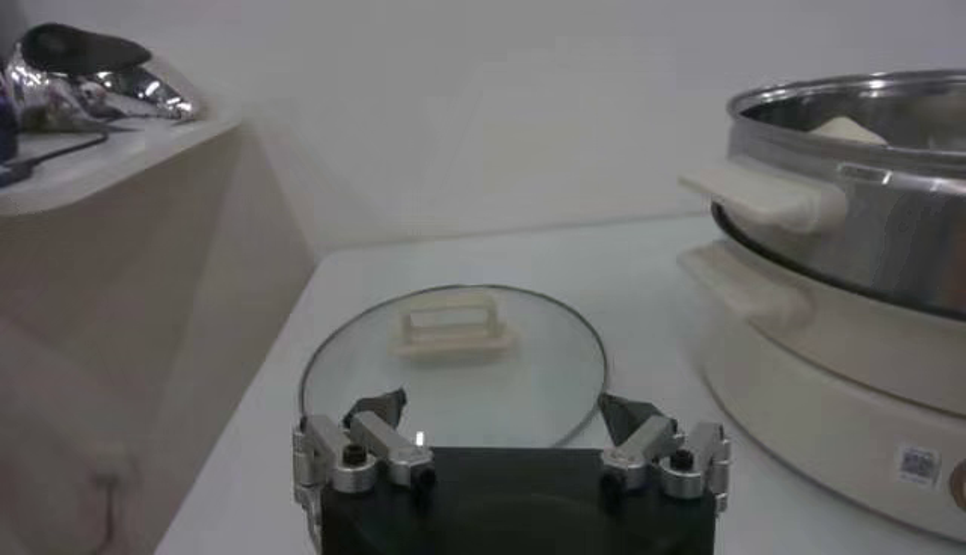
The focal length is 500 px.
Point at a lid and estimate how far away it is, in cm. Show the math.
Position in the image: (491, 353)
Edge pixels: (310, 363), (607, 367)
Apparent size = √((607 - 310)² + (367 - 363)²) = 297 px
True size ≈ 28.3 cm
Distance from the camera = focal length · true size / apparent size = 500 · 28.3 / 297 = 47.6 cm
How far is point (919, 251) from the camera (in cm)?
22.6
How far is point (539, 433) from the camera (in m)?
0.388
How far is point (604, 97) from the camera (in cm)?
64.6
